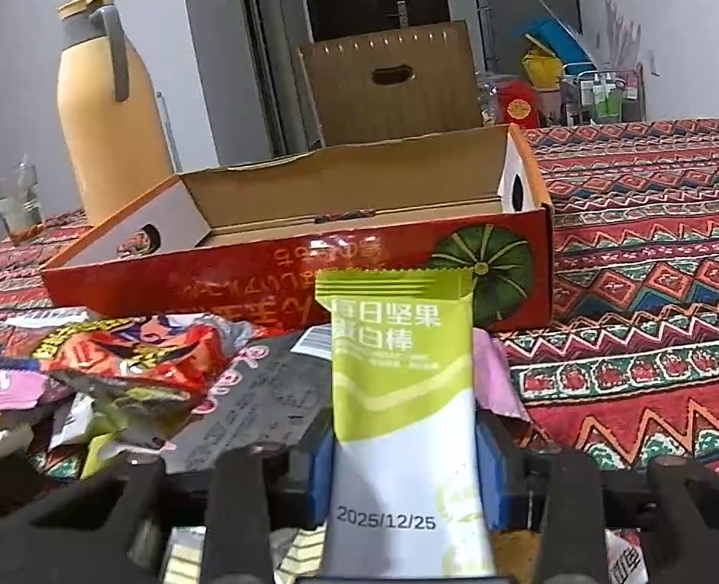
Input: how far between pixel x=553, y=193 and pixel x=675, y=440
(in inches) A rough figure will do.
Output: approx. 13 inches
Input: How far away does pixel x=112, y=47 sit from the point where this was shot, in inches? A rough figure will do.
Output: approx. 23 inches
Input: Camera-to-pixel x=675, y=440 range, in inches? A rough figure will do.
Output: approx. 8 inches
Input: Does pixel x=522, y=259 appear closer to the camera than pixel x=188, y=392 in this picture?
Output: no
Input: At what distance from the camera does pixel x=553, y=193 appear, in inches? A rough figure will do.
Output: approx. 19 inches
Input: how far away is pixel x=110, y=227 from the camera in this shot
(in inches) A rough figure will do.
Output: approx. 16 inches
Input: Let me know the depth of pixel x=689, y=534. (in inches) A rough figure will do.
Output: approx. 2 inches
